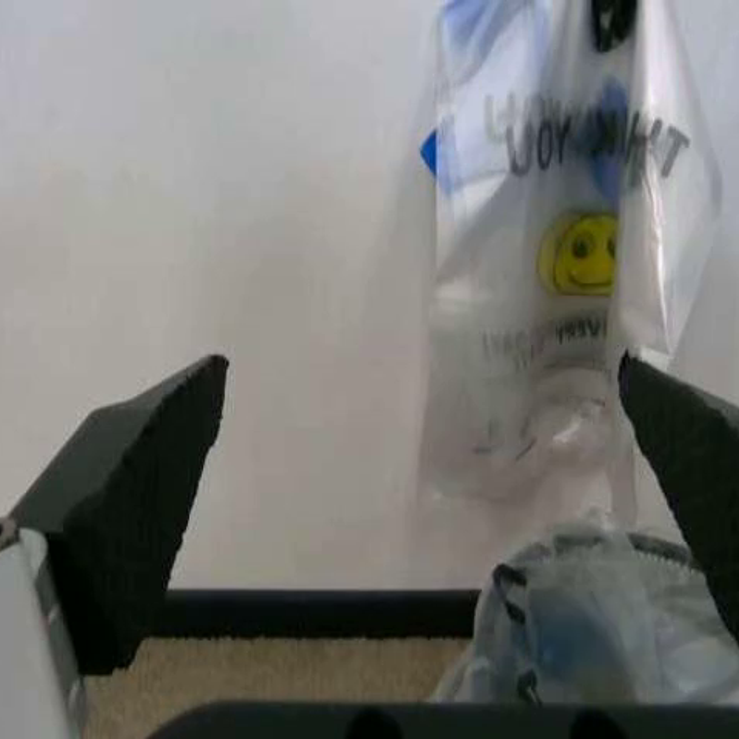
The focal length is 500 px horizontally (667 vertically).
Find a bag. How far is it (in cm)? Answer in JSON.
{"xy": [576, 177], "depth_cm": 46.0}
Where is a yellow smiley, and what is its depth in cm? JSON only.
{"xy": [576, 260], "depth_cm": 47.9}
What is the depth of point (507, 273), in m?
0.421
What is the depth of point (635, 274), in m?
0.388
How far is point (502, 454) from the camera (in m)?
0.468
